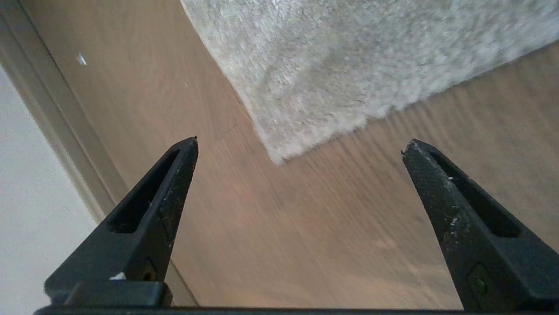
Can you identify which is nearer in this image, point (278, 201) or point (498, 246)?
point (498, 246)

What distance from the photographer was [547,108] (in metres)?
0.119

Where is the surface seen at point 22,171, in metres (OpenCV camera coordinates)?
(-0.413, 0.021, 0.442)

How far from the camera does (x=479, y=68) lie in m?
0.126

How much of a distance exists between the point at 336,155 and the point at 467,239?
5.02 inches

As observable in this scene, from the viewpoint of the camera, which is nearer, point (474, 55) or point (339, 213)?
point (474, 55)

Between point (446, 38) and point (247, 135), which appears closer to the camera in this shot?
point (446, 38)

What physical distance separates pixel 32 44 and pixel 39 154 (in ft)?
0.608

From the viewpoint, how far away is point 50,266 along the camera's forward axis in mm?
436

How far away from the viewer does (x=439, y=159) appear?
96 mm

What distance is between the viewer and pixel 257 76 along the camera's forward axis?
213 millimetres

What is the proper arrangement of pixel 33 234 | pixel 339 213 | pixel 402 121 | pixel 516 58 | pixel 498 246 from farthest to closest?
pixel 33 234, pixel 339 213, pixel 402 121, pixel 516 58, pixel 498 246

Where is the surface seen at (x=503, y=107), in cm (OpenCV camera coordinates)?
(10.2, -2.3, 12.9)

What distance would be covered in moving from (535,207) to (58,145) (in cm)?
60.9

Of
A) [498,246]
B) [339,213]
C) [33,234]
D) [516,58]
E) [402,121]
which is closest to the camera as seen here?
[498,246]

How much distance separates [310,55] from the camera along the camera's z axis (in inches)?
6.94

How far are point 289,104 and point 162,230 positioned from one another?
14.2 cm

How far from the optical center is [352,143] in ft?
0.612

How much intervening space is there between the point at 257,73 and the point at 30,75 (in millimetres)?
478

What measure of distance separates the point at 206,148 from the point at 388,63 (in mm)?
210

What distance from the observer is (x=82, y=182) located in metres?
0.482

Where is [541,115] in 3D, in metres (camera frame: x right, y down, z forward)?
(0.113, -0.019, 0.121)

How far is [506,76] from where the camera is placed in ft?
0.403
